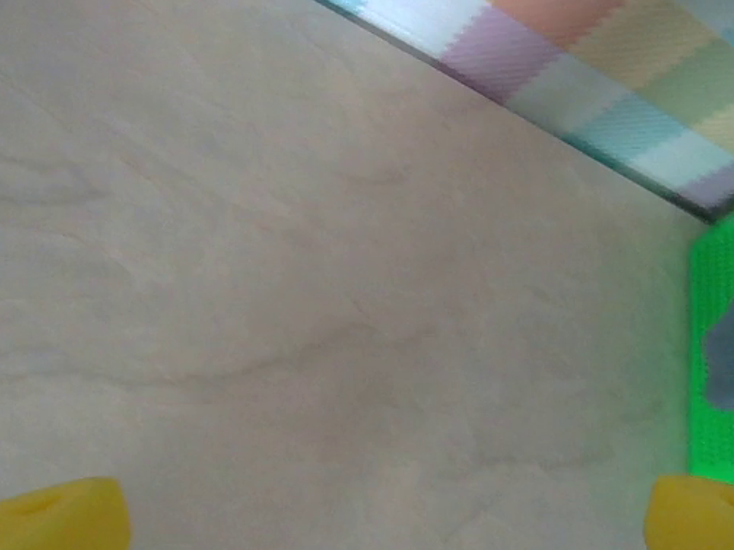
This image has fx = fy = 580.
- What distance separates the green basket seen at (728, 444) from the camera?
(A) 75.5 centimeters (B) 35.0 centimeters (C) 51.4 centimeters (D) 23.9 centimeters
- C
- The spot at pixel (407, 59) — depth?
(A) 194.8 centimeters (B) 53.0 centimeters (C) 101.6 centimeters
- B
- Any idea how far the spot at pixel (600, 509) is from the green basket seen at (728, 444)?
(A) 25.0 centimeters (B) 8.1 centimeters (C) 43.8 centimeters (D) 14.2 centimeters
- D
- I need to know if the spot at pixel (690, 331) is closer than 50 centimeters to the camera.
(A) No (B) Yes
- A
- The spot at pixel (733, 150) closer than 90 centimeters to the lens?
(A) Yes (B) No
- A
